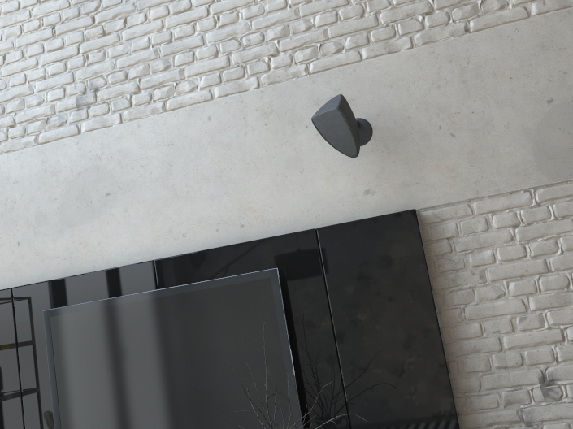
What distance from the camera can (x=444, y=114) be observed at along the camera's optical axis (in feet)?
11.2

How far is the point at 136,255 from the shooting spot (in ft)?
12.6

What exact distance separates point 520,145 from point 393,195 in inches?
24.5

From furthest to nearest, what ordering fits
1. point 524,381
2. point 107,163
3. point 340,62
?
point 107,163 > point 340,62 > point 524,381

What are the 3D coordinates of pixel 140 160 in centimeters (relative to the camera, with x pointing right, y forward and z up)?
(-80, 388, 29)

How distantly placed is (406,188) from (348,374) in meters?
0.91

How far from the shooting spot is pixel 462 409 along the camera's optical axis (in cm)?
332

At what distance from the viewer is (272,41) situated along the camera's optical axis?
3717 mm

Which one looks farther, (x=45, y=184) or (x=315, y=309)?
(x=45, y=184)

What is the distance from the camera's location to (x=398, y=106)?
11.5 feet

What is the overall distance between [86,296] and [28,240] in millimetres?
551

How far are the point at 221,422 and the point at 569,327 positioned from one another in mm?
1640

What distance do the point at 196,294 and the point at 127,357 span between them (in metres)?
0.49

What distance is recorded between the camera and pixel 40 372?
3850 millimetres

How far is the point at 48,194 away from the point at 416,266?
2.09 m

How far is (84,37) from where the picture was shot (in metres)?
4.06

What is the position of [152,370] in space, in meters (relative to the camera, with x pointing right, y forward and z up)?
(-0.66, 3.59, -0.77)

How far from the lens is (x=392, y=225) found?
3366 mm

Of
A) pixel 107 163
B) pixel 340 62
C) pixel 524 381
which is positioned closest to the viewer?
pixel 524 381

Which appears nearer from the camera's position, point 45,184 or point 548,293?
point 548,293

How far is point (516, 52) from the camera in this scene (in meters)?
3.35

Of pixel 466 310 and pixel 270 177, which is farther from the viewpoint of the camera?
pixel 270 177

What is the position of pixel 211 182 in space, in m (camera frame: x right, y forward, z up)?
(-0.39, 3.75, 0.17)
